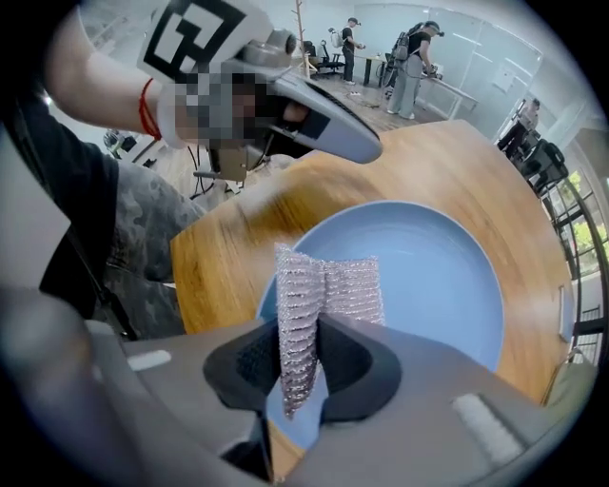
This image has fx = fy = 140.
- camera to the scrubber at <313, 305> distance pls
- 9.6 centimeters.
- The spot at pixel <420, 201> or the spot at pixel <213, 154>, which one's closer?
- The spot at pixel <213, 154>.
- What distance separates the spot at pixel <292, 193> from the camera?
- 18.3 centimeters.
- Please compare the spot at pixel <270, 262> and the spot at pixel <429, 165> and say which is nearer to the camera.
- The spot at pixel <270, 262>.
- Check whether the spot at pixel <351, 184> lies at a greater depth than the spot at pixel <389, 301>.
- Yes.
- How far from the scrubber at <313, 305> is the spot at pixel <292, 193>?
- 14.2 centimeters.
